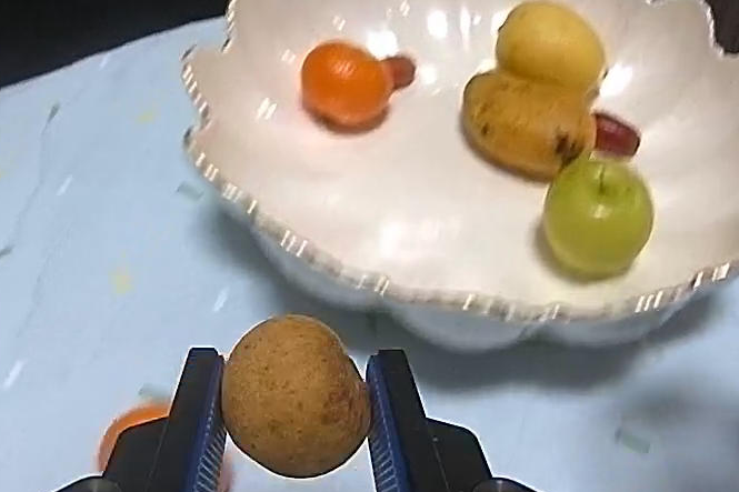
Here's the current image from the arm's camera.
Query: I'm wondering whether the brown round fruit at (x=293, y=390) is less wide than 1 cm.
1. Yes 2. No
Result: 2. No
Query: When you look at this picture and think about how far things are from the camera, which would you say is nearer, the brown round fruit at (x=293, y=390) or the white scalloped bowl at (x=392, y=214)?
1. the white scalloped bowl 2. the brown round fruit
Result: 2. the brown round fruit
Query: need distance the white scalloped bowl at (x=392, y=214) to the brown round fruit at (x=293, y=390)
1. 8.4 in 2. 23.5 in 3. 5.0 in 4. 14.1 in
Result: 1. 8.4 in
